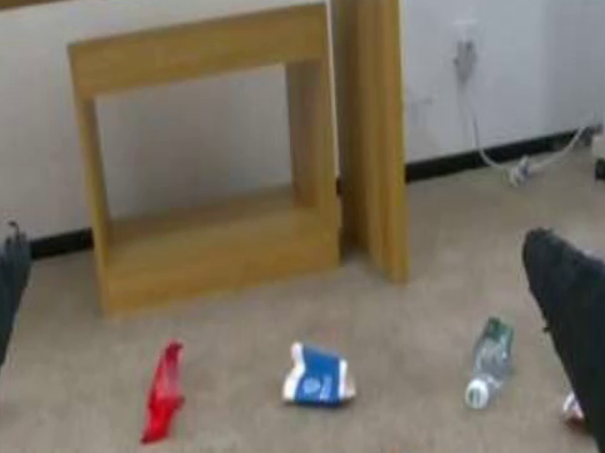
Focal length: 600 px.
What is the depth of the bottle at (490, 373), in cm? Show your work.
True span ≈ 13.8 cm
Edge pixels: (483, 407), (501, 322)
Apparent span = sqrt((501 - 483)^2 + (407 - 322)^2) = 87 px
Distance from the camera = focal length * true span / apparent span = 600 * 13.8 / 87 = 95.2 cm
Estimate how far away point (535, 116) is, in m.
1.993
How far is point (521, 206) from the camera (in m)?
1.642
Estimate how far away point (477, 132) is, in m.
1.974
